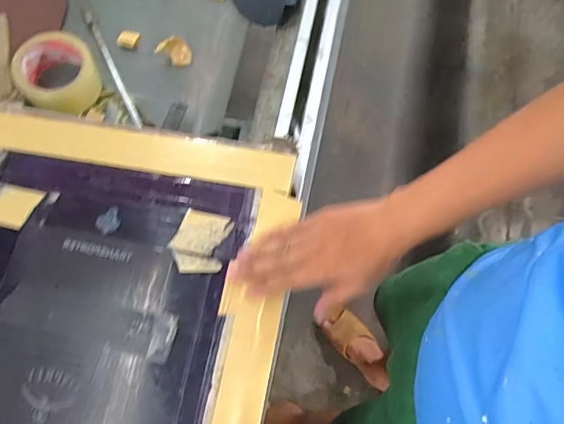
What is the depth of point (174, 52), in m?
0.644
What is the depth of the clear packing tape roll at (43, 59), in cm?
61.0
